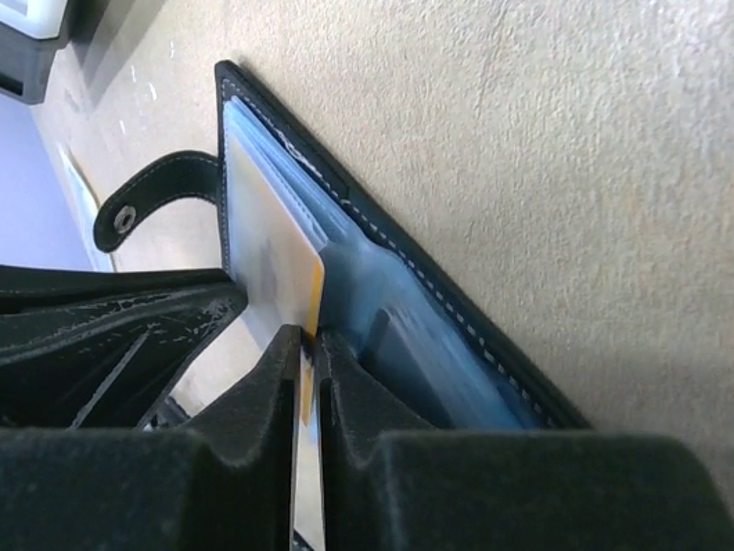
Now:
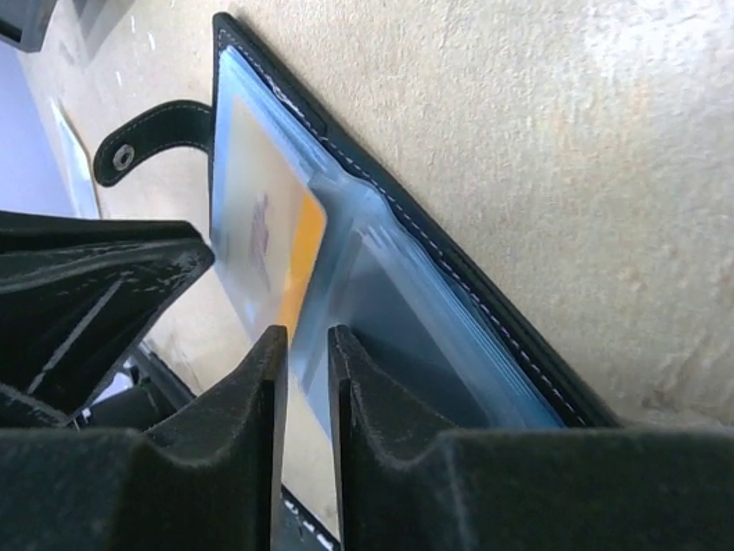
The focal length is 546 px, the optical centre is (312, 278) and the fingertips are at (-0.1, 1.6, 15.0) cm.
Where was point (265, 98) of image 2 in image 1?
[275, 154]
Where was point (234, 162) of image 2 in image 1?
[246, 214]
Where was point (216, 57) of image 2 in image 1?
[220, 108]
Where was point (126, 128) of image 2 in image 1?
[126, 188]
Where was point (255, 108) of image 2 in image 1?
[263, 164]
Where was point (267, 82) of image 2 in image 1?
[279, 137]
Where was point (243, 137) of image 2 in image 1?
[251, 191]
